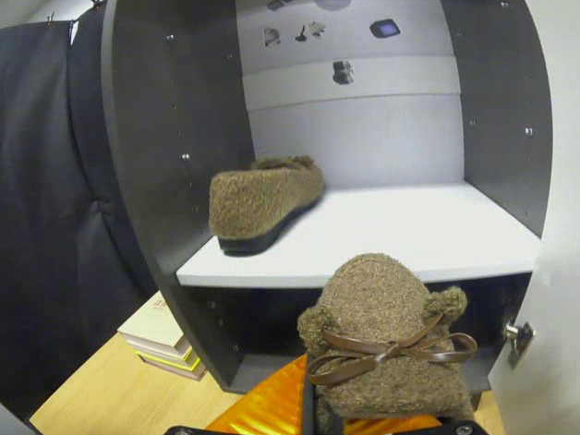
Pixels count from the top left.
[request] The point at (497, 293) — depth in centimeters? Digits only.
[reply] 28.0
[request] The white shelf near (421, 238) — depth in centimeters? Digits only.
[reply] 25.3
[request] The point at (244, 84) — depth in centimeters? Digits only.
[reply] 44.1
